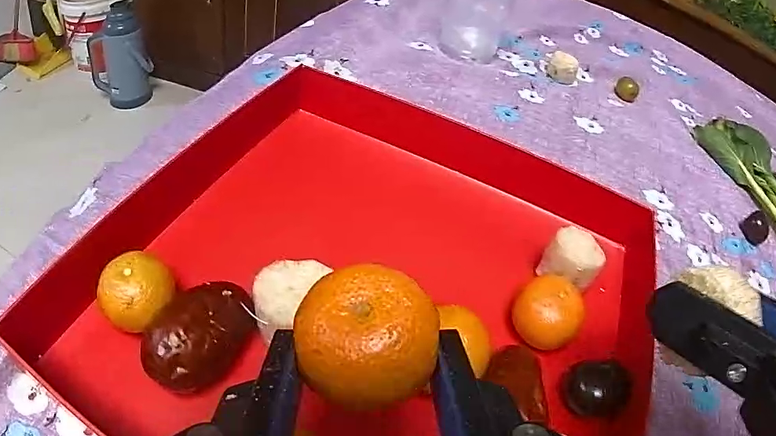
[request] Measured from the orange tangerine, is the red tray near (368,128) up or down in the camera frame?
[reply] up
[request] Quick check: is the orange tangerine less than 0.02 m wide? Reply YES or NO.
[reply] NO
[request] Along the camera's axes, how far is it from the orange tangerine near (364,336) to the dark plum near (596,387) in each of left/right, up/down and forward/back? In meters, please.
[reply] right by 0.095 m / down by 0.044 m / forward by 0.072 m
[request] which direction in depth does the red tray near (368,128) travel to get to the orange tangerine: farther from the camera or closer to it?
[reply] closer
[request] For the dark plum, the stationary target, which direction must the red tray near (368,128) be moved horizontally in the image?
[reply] right
